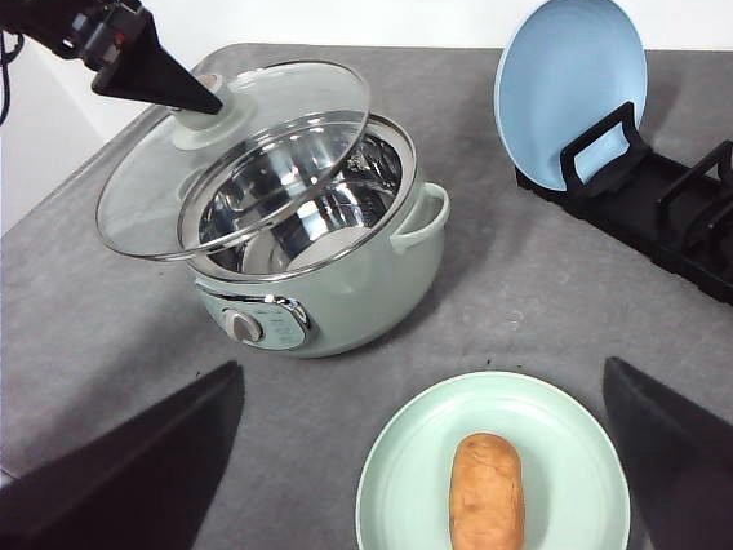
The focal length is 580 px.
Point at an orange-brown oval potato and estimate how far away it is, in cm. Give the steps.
Location: (487, 489)
Endpoints: (449, 491), (522, 491)
Span in pixels = 522 - 449 = 73 px
Actual span ≈ 5.0 cm
Distance = focal length * actual span / span in pixels = 580 * 5.0 / 73 = 39.7 cm
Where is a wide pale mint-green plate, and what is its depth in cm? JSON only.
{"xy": [401, 474], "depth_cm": 47.1}
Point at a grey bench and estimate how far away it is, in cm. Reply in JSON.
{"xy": [516, 305], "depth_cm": 57.1}
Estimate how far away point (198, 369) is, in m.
0.607
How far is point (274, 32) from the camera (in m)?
1.095
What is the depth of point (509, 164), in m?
0.718
